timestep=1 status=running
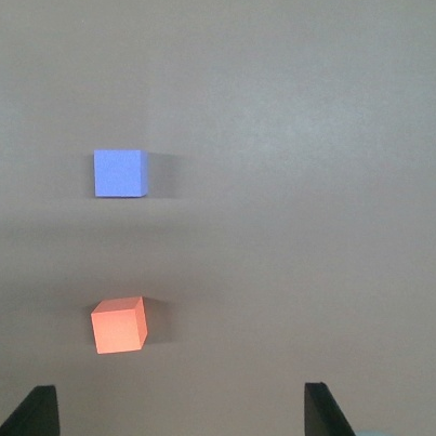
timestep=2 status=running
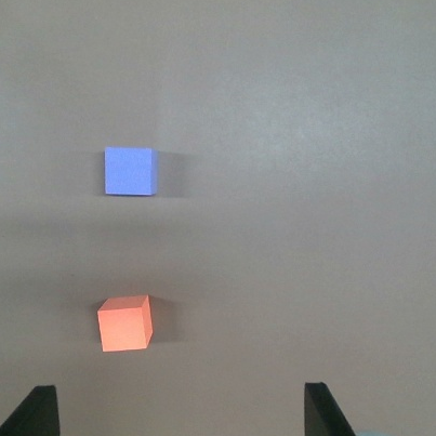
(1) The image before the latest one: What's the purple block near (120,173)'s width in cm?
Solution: About 6.7 cm.
